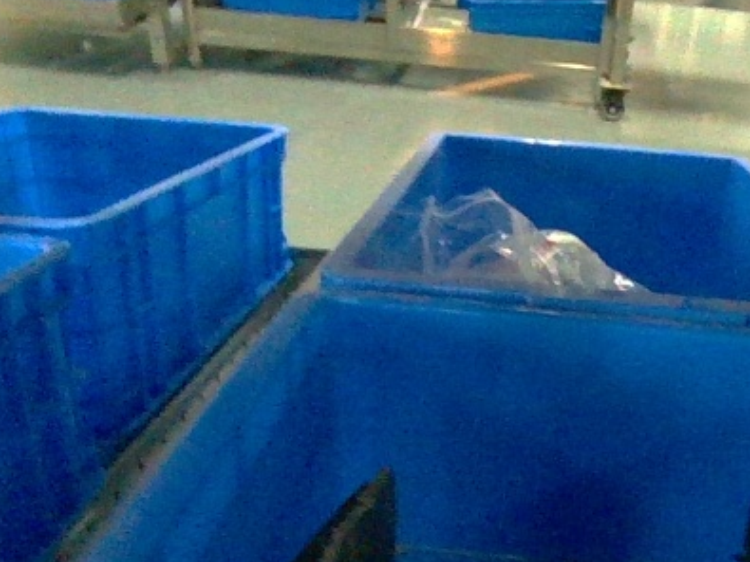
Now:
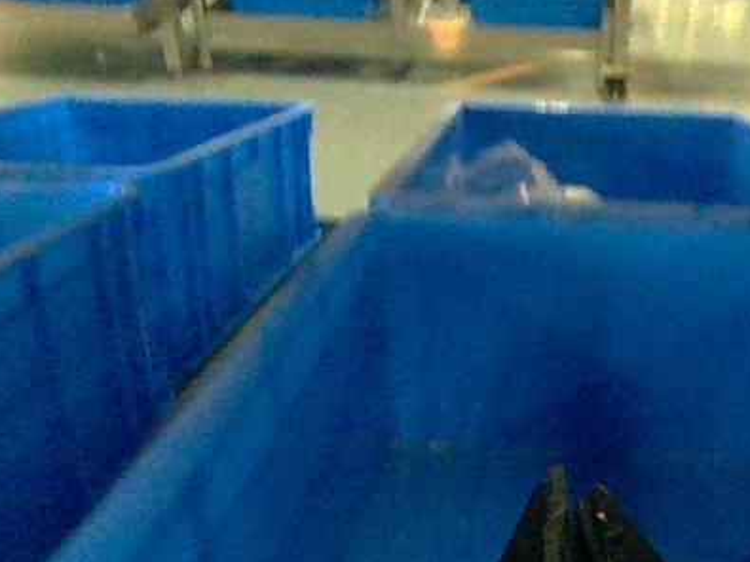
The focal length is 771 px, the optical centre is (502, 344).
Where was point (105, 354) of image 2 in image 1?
[15, 440]
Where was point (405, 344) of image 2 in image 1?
[357, 436]
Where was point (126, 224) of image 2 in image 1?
[44, 291]
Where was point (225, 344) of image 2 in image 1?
[173, 399]
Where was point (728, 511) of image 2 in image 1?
out of view
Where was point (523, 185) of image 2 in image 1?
[502, 236]
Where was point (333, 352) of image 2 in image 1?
[258, 481]
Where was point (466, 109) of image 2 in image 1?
[448, 141]
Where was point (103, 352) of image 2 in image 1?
[12, 438]
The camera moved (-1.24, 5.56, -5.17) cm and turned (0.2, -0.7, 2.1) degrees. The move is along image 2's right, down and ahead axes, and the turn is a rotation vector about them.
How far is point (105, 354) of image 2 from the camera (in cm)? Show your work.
In image 1: (15, 440)
Lens distortion: small
Without the rotation = (15, 440) rotated by (-0.2, 0.7, -2.1) degrees = (32, 459)
Parallax in y = 459 − 354 = 105 px
Pixels from centre = 459 − 344 = 115 px
Depth = (focal length × move down − pixels from centre × move ahead) ÷ parallax = (771 × 5.56 − 115 × (-5.17)) ÷ 105 = (4286.76 − (-594.55)) ÷ 105 = 4881.31 ÷ 105 = 46.5 cm
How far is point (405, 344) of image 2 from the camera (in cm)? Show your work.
In image 1: (357, 436)
Lens distortion: small
Without the rotation = (357, 436) rotated by (-0.2, 0.7, -2.1) degrees = (370, 444)
Parallax in y = 444 − 344 = 100 px
Pixels from centre = 444 − 344 = 100 px
Depth = (focal length × move down − pixels from centre × move ahead) ÷ parallax = (771 × 5.56 − 100 × (-5.17)) ÷ 100 = (4286.76 − (-517)) ÷ 100 = 4803.76 ÷ 100 = 48.0 cm
